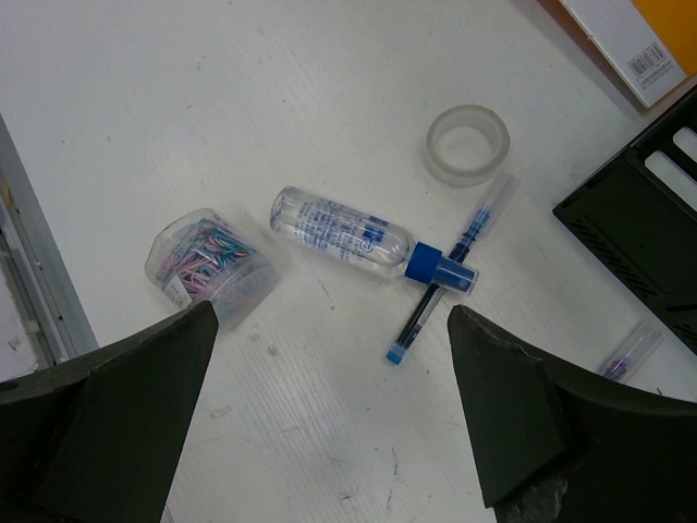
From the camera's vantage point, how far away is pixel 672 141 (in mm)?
267

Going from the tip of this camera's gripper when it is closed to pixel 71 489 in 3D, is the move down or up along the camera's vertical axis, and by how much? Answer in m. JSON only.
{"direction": "down", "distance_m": 0.022}

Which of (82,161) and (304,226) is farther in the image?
(82,161)

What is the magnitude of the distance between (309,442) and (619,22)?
0.33 metres

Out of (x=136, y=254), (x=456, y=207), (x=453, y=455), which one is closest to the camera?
(x=453, y=455)

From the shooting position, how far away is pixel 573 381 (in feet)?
0.27

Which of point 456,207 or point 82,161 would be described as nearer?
point 456,207

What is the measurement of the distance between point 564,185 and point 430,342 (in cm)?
13.3

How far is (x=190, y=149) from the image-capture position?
1.013 ft

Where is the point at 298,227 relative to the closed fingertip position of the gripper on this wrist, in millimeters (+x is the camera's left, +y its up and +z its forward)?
(24, 41, 111)

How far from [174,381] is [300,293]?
167mm

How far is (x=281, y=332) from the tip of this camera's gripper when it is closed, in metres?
0.14

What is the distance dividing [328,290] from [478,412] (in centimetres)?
17.1

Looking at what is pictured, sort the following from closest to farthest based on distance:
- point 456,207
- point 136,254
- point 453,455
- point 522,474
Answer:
point 522,474
point 453,455
point 456,207
point 136,254

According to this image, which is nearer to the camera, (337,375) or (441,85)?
(337,375)

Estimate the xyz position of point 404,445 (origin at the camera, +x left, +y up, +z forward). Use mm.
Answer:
(-34, -108, 259)

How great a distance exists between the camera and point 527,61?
29.0cm

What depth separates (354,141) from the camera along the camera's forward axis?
29.5 cm

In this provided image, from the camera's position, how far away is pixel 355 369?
27.0 centimetres

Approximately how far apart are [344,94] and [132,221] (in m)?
0.18

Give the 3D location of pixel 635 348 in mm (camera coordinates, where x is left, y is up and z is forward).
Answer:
(-172, -48, 253)

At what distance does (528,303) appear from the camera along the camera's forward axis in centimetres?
26.5

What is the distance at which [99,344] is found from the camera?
0.961 ft

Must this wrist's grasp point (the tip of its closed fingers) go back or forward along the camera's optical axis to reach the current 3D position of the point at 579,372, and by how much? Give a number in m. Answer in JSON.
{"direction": "back", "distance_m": 0.060}

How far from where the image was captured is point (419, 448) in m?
0.26

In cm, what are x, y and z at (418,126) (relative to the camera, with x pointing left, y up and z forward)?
(-4.8, 9.7, 29.2)

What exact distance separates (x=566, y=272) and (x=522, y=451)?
0.669 ft
